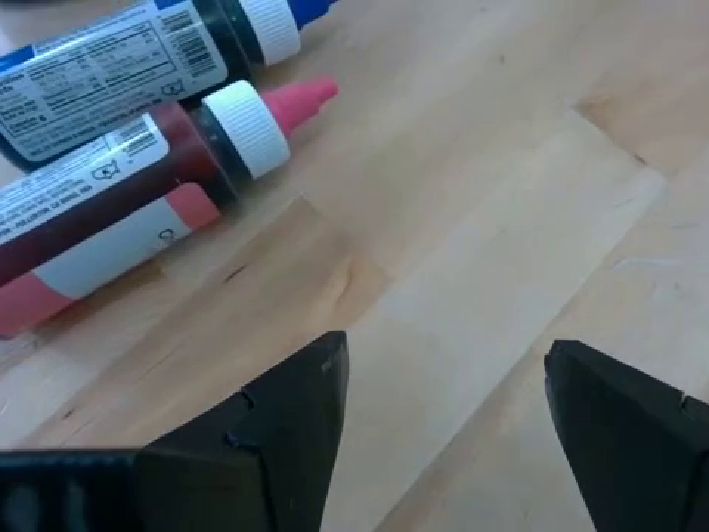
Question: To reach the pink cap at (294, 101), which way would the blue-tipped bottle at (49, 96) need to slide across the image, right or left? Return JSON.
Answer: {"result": "right"}

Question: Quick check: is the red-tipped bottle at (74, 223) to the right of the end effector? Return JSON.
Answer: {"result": false}

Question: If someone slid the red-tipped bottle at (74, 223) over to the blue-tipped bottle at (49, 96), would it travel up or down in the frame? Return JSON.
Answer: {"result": "up"}

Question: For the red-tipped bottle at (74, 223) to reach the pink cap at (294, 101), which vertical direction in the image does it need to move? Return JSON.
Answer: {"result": "up"}

